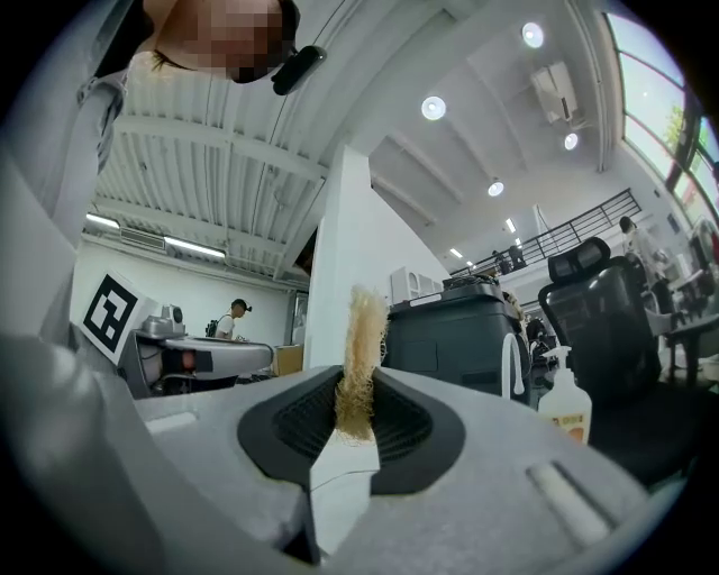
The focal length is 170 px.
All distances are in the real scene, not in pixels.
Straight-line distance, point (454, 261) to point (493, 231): 185 cm.
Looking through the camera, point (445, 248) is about 597 cm away.
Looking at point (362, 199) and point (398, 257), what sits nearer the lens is point (362, 199).
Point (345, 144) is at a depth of 122 cm.
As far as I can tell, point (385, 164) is 391 cm from the camera.
